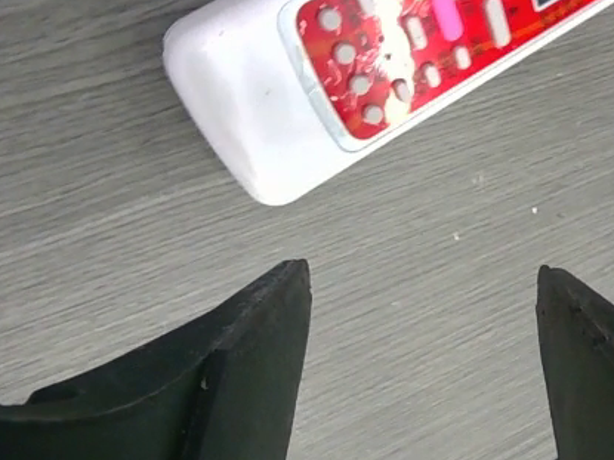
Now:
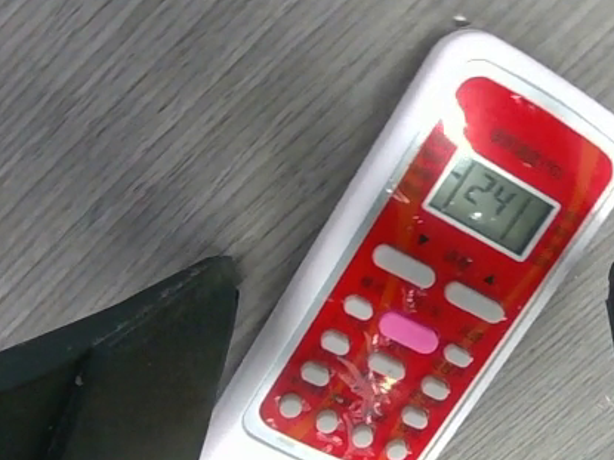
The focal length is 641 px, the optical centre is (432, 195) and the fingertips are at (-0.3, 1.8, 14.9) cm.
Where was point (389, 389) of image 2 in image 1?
[405, 53]
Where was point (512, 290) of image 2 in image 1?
[519, 29]
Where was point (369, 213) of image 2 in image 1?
out of view
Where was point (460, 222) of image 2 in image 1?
out of view
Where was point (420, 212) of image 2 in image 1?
out of view
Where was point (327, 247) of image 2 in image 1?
out of view
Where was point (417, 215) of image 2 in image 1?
out of view
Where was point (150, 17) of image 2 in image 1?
out of view
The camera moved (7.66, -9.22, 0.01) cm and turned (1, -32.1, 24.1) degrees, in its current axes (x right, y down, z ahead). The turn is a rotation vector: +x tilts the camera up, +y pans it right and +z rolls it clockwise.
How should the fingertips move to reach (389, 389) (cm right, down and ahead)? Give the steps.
In image 1: (405, 53)
Lens distortion: small
Without the rotation = (405, 53) rotated by (-1, 32.1, -24.1) degrees = (719, -7)
Shift in y = -7 - 389 = -396 px
Pixels from centre = -7 - 195 = -202 px
Depth = (focal length · move down - pixels from centre · move ahead) / shift = (641 · (-9.22) - (-202) · 0.01) / (-396) = (-5910.02 - (-2.02)) / (-396) = -5908 / (-396) = 14.9 cm
Right of the camera = (x - centre x) · depth / focal length = (389 - 432) · 14.9 / 641 = -1.0 cm
Down from the camera = (y - centre y) · depth / focal length = (389 - 195) · 14.9 / 641 = 4.5 cm
From the fingertips = (right, down, depth) - fingertips = (-1.0, 4.5, 14.9) - (-0.3, 1.8, 14.9) = (-0.7, 2.7, 0.0) cm
Is that point where the fingertips would close? maybe
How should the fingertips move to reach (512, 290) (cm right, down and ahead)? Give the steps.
In image 1: (519, 29)
Lens distortion: small
Without the rotation = (519, 29) rotated by (-1, 32.1, -24.1) degrees = (845, -110)
Shift in y = -110 - 290 = -400 px
Pixels from centre = -110 - 195 = -305 px
Depth = (focal length · move down - pixels from centre · move ahead) / shift = (641 · (-9.22) - (-305) · 0.01) / (-400) = (-5910.02 - (-3.05)) / (-400) = -5906.97 / (-400) = 14.8 cm
Right of the camera = (x - centre x) · depth / focal length = (512 - 432) · 14.8 / 641 = 1.8 cm
Down from the camera = (y - centre y) · depth / focal length = (290 - 195) · 14.8 / 641 = 2.2 cm
From the fingertips = (right, down, depth) - fingertips = (1.8, 2.2, 14.8) - (-0.3, 1.8, 14.9) = (2.1, 0.4, -0.1) cm
Is that point where the fingertips would close? maybe
